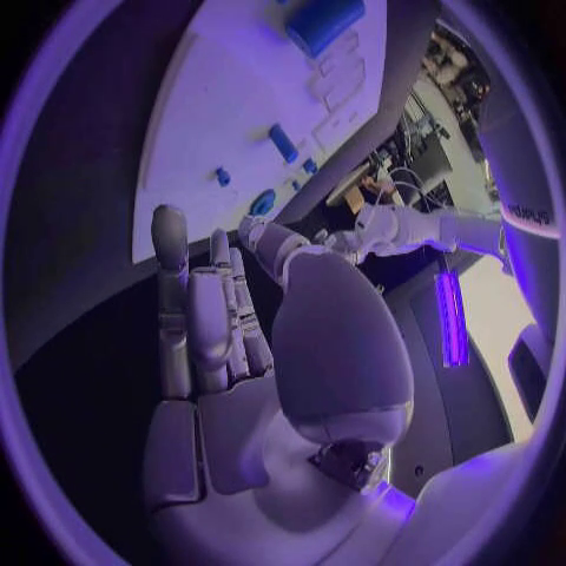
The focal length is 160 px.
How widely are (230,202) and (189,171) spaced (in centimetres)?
10.7

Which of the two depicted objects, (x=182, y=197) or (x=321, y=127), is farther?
(x=321, y=127)

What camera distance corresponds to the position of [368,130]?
33.7 cm

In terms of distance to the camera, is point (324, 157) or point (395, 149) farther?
point (395, 149)

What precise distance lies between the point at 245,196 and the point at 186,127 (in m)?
0.163

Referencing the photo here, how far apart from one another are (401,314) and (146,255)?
12.528 ft

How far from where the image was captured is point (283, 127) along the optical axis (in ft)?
0.553

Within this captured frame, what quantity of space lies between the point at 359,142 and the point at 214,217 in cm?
46.2

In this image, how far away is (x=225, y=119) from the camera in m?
0.112

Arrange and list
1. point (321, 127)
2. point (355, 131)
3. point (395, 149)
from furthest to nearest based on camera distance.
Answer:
1. point (395, 149)
2. point (355, 131)
3. point (321, 127)

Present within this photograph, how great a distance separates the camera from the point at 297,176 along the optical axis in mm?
324

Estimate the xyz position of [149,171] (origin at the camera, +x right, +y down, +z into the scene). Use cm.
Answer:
(-11.1, -7.7, 9.6)

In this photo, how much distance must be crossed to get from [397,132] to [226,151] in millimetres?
886

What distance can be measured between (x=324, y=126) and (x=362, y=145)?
343mm

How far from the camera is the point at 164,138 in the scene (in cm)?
8.6

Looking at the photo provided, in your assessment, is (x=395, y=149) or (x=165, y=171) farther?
(x=395, y=149)

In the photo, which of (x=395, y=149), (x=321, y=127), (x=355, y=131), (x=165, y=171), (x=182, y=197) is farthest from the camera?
(x=395, y=149)

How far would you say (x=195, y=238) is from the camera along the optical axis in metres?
0.245

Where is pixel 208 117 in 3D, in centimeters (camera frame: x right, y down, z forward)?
(-6.0, -11.3, 9.9)

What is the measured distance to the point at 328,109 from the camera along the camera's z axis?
153 millimetres

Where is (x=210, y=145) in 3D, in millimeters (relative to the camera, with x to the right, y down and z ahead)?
(-67, -108, 125)

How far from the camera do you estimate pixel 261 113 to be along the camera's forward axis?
130 mm

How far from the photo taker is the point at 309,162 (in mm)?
276
